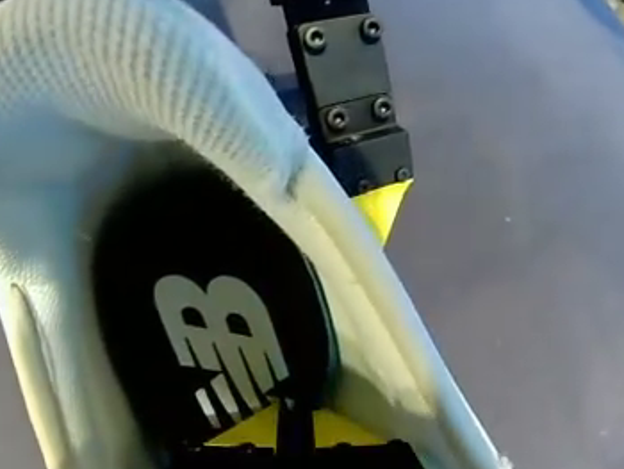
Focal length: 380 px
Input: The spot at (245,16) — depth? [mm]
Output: around 164 millimetres
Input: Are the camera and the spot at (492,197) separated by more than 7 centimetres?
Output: yes
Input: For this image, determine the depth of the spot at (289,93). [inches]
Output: around 6.2 inches
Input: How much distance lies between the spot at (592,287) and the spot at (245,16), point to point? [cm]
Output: around 22.2 centimetres
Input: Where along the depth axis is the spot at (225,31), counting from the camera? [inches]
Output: around 6.3 inches
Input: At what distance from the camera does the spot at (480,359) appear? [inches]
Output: around 5.6 inches
